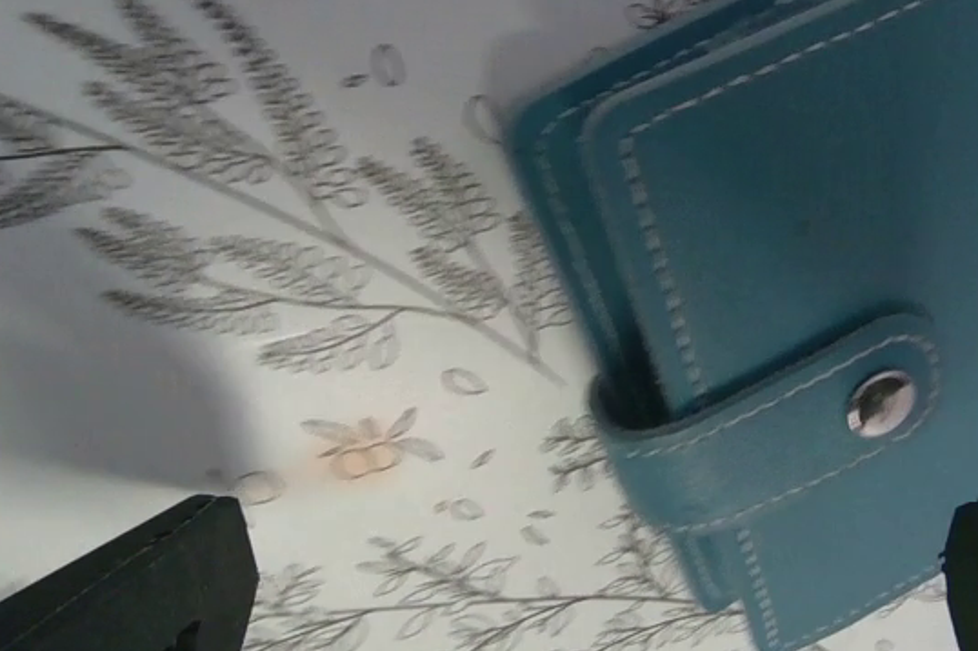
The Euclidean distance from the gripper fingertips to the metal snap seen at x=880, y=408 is 4.0 cm.
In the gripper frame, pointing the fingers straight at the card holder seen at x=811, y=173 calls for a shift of 2.3 cm right and 4.3 cm up.
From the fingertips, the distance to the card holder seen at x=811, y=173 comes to 5.0 cm.
